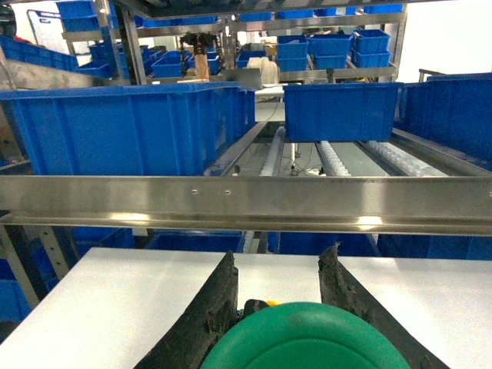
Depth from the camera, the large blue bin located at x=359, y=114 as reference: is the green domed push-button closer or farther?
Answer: Closer
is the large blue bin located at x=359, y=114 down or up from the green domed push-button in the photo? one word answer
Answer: Up
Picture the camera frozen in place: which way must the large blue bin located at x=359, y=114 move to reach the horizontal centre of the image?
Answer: Left
